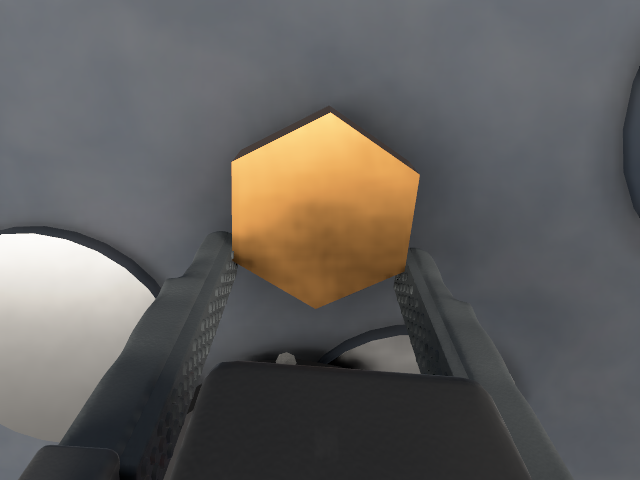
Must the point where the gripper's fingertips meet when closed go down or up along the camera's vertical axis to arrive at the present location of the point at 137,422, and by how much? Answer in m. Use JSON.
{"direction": "down", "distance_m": 0.025}

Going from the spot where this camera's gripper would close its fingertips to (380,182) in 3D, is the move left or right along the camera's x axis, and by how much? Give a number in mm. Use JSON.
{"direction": "right", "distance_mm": 20}

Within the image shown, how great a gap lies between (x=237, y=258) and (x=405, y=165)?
0.207 feet

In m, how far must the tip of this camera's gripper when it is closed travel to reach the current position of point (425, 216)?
0.049

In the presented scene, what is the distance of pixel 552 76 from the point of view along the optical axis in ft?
0.531

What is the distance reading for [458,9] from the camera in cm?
15.4

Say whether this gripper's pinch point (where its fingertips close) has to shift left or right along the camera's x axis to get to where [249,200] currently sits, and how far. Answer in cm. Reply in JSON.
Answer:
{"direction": "left", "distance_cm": 2.2}

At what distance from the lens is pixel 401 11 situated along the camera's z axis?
0.154 metres

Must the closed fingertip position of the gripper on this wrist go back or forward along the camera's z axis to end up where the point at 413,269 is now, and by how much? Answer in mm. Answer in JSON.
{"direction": "back", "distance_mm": 19}

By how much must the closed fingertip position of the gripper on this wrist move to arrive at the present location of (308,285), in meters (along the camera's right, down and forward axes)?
(-0.003, 0.008, -0.011)

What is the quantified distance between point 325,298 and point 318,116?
0.062 metres

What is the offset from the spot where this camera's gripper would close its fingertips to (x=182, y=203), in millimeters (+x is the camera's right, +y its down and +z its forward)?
(-54, -22, 12)

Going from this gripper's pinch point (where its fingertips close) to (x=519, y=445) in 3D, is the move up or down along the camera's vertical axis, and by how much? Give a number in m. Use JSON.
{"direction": "down", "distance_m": 0.030}

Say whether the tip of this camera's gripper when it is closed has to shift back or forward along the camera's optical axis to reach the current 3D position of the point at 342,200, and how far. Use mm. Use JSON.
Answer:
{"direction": "back", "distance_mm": 23}

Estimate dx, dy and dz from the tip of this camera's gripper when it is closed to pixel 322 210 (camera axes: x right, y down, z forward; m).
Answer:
(0.002, -0.017, -0.021)

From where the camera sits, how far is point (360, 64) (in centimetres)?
16.0

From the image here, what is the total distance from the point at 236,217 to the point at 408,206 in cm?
5.6

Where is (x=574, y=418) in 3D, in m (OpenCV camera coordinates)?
(0.125, 0.088, 0.224)

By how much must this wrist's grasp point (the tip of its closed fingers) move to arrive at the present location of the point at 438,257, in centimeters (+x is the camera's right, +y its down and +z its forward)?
(5.0, 0.0, 2.1)

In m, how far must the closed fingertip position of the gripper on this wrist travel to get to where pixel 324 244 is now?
0.018
